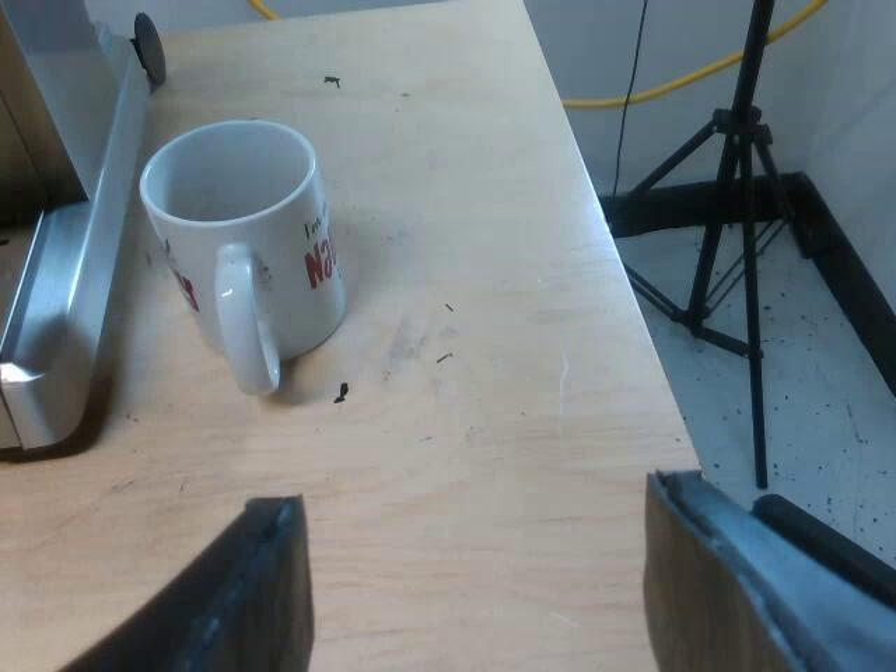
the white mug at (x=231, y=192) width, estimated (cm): 7.8
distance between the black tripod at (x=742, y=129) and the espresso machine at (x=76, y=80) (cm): 88.5
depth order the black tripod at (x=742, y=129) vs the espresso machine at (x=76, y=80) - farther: black tripod
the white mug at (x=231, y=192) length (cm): 12.2
